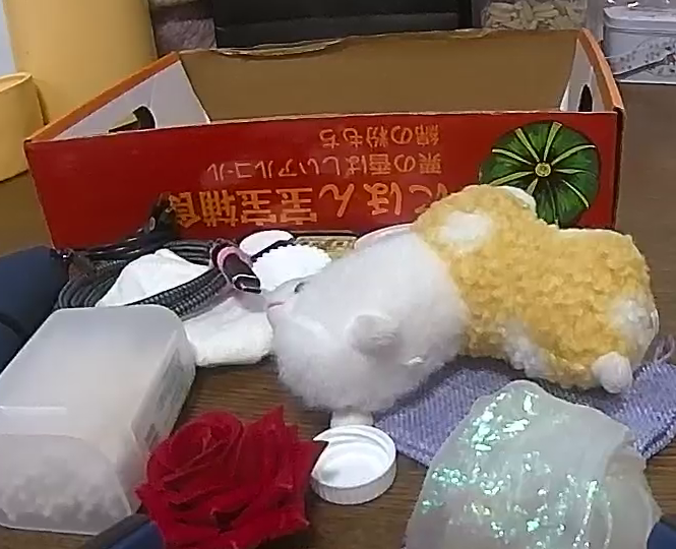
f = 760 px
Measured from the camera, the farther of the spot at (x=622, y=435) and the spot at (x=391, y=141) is the spot at (x=391, y=141).
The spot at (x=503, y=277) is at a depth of 258 millimetres.
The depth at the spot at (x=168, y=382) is 266 millimetres.
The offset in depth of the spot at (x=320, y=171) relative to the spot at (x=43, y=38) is -252 millimetres.
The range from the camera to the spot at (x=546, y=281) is 249 millimetres.
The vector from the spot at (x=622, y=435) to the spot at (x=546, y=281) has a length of 88 millimetres.
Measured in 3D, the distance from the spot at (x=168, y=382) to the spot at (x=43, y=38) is 499 millimetres.
